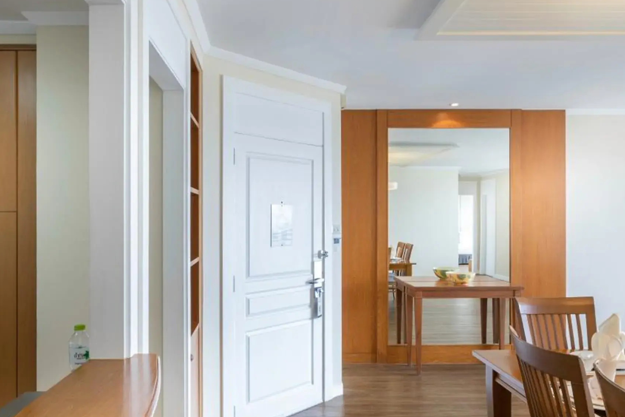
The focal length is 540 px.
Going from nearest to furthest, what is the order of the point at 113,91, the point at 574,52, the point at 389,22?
the point at 113,91
the point at 389,22
the point at 574,52

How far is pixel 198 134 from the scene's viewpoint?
3.16 metres

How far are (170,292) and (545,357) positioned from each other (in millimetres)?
1663

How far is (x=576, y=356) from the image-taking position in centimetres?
187

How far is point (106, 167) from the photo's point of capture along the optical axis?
1.45m

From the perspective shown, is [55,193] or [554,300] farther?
[554,300]

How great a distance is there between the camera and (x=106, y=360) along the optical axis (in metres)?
1.44

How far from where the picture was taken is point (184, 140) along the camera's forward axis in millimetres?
2606

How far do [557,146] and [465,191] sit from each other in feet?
3.36

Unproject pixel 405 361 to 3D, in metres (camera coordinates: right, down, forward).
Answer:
(0.89, 1.48, 5.27)

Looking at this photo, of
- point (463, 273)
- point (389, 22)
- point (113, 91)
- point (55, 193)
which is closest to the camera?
point (113, 91)

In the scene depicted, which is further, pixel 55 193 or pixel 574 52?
pixel 574 52

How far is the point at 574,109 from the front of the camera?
17.9ft

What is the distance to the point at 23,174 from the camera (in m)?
2.56

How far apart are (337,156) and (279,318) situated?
4.54 ft

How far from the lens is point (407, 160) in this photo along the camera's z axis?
5319 mm

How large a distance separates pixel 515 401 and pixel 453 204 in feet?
6.05

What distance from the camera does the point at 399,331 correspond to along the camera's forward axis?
529 cm

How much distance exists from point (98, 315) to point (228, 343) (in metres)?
2.05

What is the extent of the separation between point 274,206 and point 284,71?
99 cm

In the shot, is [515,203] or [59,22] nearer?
[59,22]

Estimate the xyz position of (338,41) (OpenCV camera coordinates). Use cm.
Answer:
(15, -102, 327)

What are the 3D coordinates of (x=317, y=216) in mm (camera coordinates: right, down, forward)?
(34, 63, 4146)
